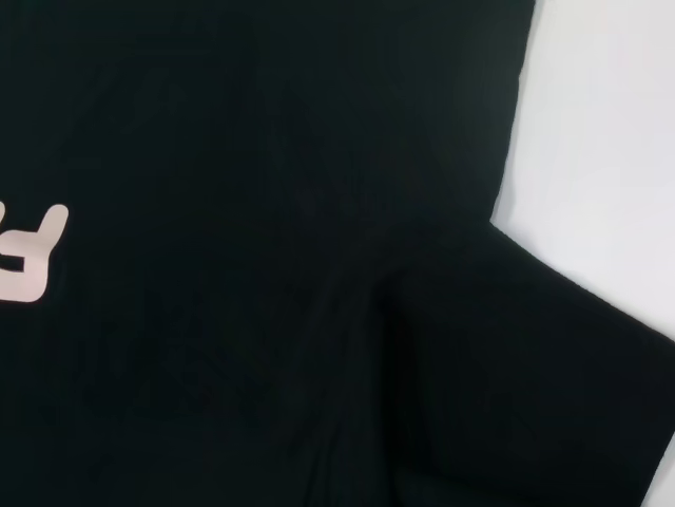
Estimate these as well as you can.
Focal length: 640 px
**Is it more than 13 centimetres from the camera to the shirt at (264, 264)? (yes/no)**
yes

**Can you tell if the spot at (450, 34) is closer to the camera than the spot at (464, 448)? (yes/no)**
no

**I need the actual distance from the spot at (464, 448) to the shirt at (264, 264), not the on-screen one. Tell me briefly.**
Straight line: 10.3 centimetres.

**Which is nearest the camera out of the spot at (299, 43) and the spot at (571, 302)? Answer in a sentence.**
The spot at (571, 302) is in front.

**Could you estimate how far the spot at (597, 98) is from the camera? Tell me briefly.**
Depth: 23.9 centimetres.

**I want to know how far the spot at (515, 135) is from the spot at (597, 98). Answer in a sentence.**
They're about 3.2 centimetres apart.

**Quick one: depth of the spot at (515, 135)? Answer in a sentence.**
I'd estimate 24.3 centimetres.

